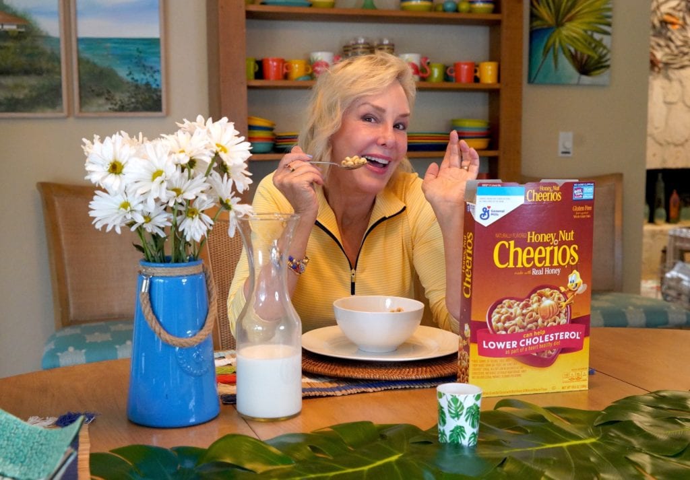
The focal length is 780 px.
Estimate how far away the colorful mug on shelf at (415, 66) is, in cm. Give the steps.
Endpoints: (404, 53), (425, 79)
Physical span ≈ 14.6 cm
Span in the image = √((425 - 404)² + (79 - 53)²) = 33 px
Distance = focal length · physical span / span in the image = 780 · 14.6 / 33 = 345.1 cm
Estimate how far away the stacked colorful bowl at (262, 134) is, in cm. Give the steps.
Endpoints: (261, 117), (261, 153)
Physical span ≈ 15.1 cm
Span in the image = 153 - 117 = 36 px
Distance = focal length · physical span / span in the image = 780 · 15.1 / 36 = 327.2 cm
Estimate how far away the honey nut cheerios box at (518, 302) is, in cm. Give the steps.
Endpoints: (529, 183), (522, 394)
Physical span ≈ 33.5 cm
Span in the image = √((529 - 522)² + (394 - 183)²) = 211 px
Distance = focal length · physical span / span in the image = 780 · 33.5 / 211 = 123.8 cm
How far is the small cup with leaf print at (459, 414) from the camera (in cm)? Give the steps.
Endpoints: (459, 382), (459, 446)
Physical span ≈ 7.9 cm
Span in the image = 446 - 382 = 64 px
Distance = focal length · physical span / span in the image = 780 · 7.9 / 64 = 96.3 cm
